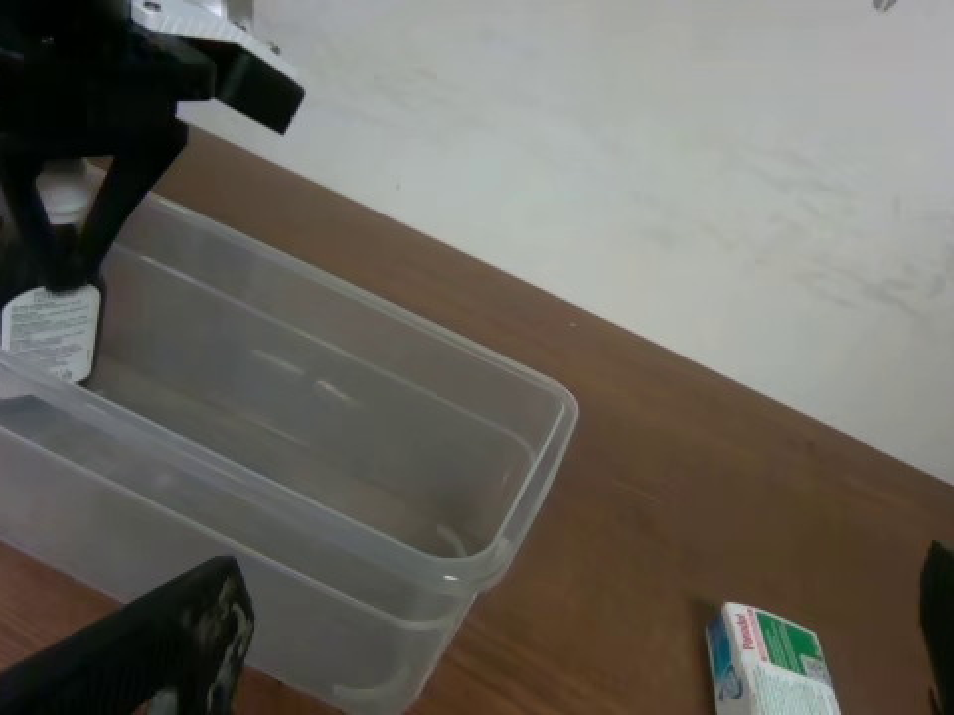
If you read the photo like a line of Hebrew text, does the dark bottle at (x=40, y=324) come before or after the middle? after
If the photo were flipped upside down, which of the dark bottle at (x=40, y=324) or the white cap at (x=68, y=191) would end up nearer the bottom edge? the white cap
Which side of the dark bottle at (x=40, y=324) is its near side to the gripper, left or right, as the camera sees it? right
